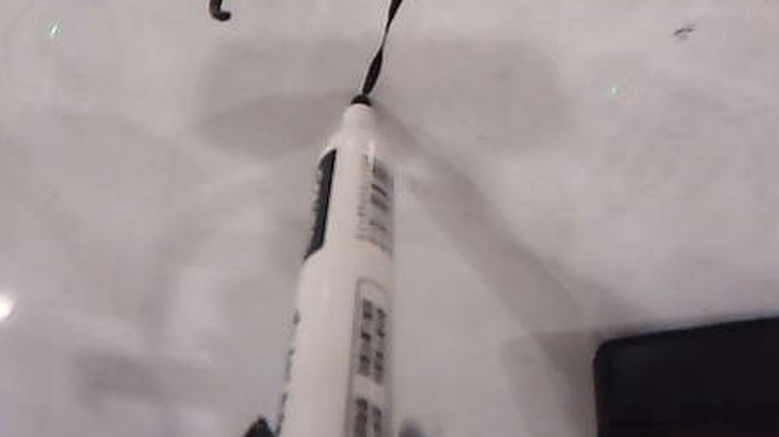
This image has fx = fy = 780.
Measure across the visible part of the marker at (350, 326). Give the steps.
Real size ≈ 1.3 cm
Edge pixels: (295, 324), (389, 329)
Apparent size = √((389 − 295)² + (329 − 324)²) = 94 px
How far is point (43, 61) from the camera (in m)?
0.187
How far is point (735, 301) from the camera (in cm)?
17.4
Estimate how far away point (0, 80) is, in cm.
19.2
